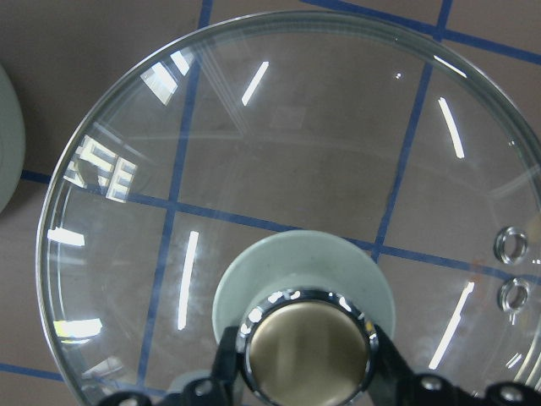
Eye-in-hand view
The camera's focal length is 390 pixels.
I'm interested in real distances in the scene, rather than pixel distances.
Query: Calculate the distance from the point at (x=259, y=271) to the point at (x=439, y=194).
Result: In the real scene, the point at (x=259, y=271) and the point at (x=439, y=194) are separated by 31.2 cm, point to point.
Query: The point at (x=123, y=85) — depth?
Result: The camera depth at the point at (x=123, y=85) is 15.5 cm.
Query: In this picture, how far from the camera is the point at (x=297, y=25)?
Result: The point at (x=297, y=25) sits 14.0 cm from the camera.
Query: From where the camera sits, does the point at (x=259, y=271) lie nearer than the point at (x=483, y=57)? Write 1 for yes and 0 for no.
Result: 1
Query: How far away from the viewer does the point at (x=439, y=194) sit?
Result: The point at (x=439, y=194) appears at a camera distance of 40.1 cm.
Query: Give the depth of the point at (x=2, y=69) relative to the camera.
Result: From the lens, the point at (x=2, y=69) is about 35.4 cm away.
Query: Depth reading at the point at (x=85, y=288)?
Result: The estimated depth of the point at (x=85, y=288) from the camera is 17.6 cm.
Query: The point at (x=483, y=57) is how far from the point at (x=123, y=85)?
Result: A straight line from the point at (x=123, y=85) to the point at (x=483, y=57) would be 38.9 cm long.
